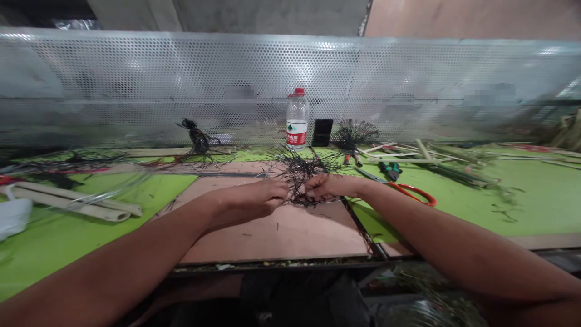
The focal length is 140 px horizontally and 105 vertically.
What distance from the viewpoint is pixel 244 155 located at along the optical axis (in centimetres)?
63.0

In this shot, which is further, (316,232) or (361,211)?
(361,211)

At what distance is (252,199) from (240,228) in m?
0.082

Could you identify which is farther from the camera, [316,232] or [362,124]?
[362,124]

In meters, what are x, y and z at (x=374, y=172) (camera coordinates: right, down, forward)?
(0.290, 0.036, 0.481)

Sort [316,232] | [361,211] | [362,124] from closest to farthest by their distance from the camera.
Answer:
[316,232], [361,211], [362,124]

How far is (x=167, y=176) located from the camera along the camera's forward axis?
1.487 feet

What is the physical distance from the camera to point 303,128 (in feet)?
1.945

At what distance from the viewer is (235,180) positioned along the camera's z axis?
441mm

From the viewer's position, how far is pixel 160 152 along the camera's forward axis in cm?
64.6

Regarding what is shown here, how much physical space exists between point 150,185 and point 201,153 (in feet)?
0.731

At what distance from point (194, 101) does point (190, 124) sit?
0.708 metres

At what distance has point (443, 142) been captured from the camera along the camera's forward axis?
0.815 m

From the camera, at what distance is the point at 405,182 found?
433 millimetres

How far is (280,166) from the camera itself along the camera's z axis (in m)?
0.521

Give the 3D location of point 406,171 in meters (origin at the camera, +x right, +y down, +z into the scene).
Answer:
(0.411, 0.033, 0.497)

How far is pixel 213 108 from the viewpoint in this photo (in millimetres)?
966

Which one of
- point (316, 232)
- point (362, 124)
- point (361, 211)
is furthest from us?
point (362, 124)

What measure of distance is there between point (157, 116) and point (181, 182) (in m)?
1.015

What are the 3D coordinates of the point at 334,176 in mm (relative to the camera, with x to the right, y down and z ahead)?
(96, 35, 301)

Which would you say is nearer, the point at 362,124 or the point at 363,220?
the point at 363,220

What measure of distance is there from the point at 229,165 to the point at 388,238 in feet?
1.712

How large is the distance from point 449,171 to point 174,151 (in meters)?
1.082
